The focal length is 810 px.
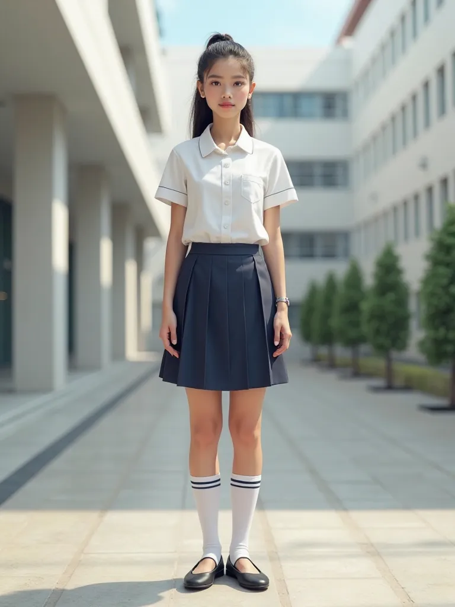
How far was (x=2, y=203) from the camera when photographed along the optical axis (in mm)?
18141

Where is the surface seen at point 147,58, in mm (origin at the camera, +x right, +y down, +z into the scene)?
(-1975, -6013, 19922)

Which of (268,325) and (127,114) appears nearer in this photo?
(268,325)

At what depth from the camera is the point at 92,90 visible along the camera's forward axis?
10.7 metres

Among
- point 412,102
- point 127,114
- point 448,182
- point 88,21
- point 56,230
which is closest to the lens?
point 88,21

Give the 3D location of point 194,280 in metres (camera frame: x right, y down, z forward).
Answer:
(-0.14, -0.10, 3.39)

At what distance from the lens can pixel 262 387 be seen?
11.1ft

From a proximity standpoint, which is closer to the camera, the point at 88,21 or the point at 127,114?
the point at 88,21

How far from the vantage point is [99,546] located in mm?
4023

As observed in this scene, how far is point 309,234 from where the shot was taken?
34312 mm

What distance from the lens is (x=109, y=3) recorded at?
51.5 feet

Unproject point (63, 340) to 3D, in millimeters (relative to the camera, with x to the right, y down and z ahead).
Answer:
(-2399, 542, 11859)

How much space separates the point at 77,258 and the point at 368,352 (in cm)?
1707

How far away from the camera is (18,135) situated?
11.0m

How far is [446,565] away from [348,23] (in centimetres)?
3438

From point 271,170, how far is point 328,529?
2.06m

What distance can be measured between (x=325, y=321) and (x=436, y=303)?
1289cm

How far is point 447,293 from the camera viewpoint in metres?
10.8

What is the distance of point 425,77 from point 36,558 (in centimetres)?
2130

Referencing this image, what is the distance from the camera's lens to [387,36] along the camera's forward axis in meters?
27.3

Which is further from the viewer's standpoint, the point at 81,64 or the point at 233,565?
the point at 81,64

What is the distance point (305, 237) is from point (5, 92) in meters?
24.3

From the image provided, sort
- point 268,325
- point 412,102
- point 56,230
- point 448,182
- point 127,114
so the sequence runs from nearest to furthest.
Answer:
point 268,325, point 56,230, point 127,114, point 448,182, point 412,102
